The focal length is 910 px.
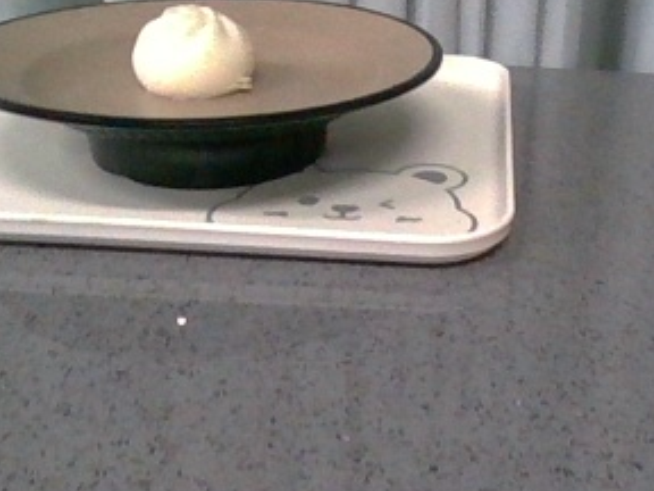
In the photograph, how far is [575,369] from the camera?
0.279 metres

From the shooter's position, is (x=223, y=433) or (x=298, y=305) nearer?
(x=223, y=433)

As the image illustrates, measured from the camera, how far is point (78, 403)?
0.889 feet

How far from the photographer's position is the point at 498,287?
33.1 cm

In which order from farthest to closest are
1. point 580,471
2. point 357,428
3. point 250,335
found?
point 250,335 > point 357,428 > point 580,471

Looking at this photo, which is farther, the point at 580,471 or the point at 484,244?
the point at 484,244

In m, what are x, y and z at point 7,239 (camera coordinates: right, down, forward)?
(-0.124, -0.001, 0.371)

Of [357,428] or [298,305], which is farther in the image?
[298,305]

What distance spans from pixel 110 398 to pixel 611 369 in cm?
15.5

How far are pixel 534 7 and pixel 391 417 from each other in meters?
0.412

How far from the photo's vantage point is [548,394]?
0.878 ft

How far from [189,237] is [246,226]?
2.2cm

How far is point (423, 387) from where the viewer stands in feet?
0.893

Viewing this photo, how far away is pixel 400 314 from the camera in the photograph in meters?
0.314

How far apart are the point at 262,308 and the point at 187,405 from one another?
62 millimetres

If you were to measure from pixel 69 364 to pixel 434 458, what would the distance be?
0.122 meters

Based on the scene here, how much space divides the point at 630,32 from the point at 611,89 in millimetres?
72

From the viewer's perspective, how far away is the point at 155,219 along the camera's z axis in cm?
38.9

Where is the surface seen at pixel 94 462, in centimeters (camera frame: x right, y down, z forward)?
(-6.2, 5.9, 24.6)

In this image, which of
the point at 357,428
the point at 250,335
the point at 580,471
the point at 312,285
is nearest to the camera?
the point at 580,471

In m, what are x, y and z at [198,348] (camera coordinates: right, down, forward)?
(-0.041, 0.034, 0.297)

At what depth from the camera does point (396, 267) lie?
0.347 meters

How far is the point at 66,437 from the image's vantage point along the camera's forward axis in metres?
0.256
